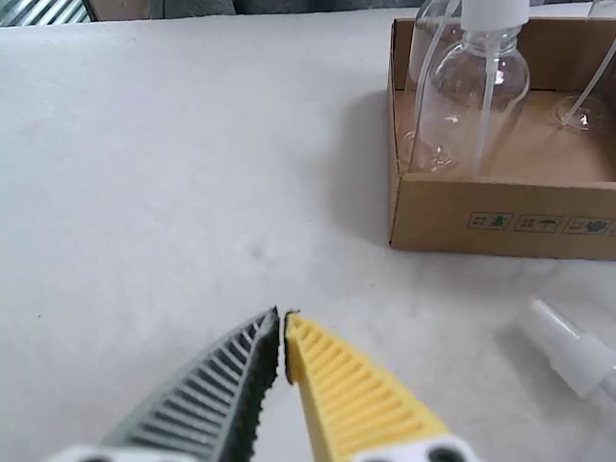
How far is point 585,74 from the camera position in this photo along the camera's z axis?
316 mm

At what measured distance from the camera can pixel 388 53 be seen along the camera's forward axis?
0.39m

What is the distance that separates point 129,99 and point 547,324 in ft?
1.09

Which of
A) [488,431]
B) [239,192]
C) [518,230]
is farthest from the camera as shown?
[239,192]

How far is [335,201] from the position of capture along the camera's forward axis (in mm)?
279

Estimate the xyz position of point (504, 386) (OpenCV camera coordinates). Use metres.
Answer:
(0.090, 0.071, 0.201)

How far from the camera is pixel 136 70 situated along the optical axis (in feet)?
1.25

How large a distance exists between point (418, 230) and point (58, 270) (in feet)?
0.68

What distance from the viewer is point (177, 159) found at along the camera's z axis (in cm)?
30.8

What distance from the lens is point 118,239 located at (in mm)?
264

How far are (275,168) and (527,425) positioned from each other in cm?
20.6

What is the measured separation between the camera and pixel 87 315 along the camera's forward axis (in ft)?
0.77

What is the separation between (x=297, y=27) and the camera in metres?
0.42

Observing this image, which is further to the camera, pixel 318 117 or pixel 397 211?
pixel 318 117

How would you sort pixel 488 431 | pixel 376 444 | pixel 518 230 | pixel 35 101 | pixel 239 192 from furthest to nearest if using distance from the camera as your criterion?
pixel 35 101 → pixel 239 192 → pixel 518 230 → pixel 488 431 → pixel 376 444

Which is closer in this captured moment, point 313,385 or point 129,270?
point 313,385

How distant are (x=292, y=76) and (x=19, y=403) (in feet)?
0.96

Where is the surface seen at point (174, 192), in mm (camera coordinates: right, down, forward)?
(-89, -26, 286)

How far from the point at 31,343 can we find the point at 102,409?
0.194ft

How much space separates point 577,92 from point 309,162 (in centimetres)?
21.4

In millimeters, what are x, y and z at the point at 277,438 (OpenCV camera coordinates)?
(-14, 92, 194)

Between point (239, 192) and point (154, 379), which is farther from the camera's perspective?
point (239, 192)

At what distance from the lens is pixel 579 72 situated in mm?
315
